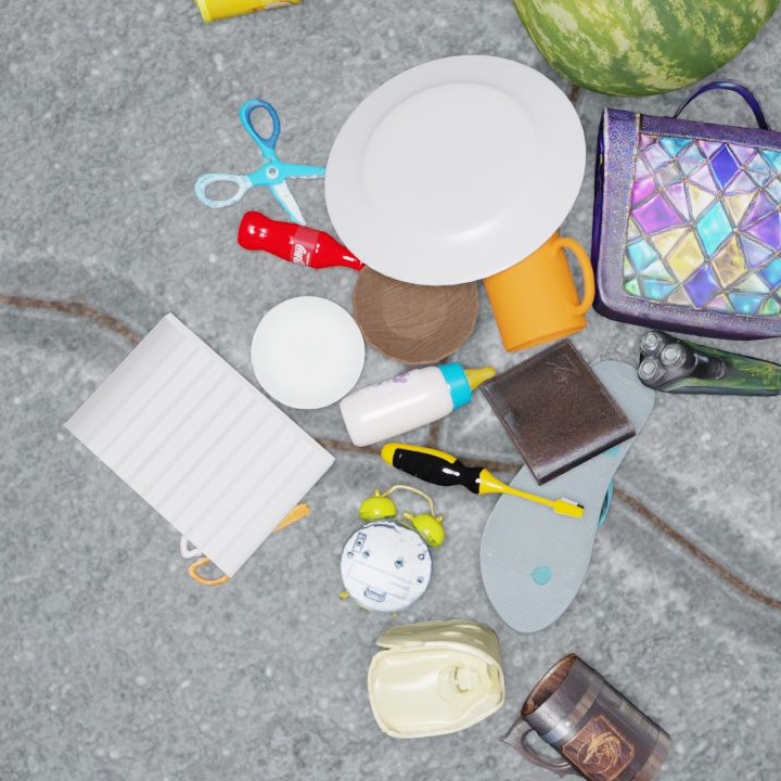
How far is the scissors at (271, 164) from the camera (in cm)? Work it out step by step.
Edges: (272, 105), (210, 208)
Real size across the view: about 11.4 cm
Apparent size = sqrt((272 - 210)^2 + (208 - 105)^2) = 120 px
Focal length: about 1000 px
Depth = focal length * real size / apparent size = 1000 * 11.4 / 120 = 95.0 cm
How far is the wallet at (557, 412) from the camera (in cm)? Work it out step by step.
Edges: (526, 359), (589, 459)
Real size across the view: about 10.7 cm
Apparent size = sqrt((589 - 526)^2 + (459 - 359)^2) = 118 px
Depth = focal length * real size / apparent size = 1000 * 10.7 / 118 = 90.7 cm
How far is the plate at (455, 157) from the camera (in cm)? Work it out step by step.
Edges: (325, 170), (585, 170)
Real size across the view: about 23.5 cm
Apparent size = 585 - 325 = 260 px
Depth = focal length * real size / apparent size = 1000 * 23.5 / 260 = 90.4 cm
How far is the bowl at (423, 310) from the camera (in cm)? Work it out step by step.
Edges: (352, 309), (479, 309)
Real size across the view: about 11.8 cm
Apparent size = 479 - 352 = 127 px
Depth = focal length * real size / apparent size = 1000 * 11.8 / 127 = 92.9 cm
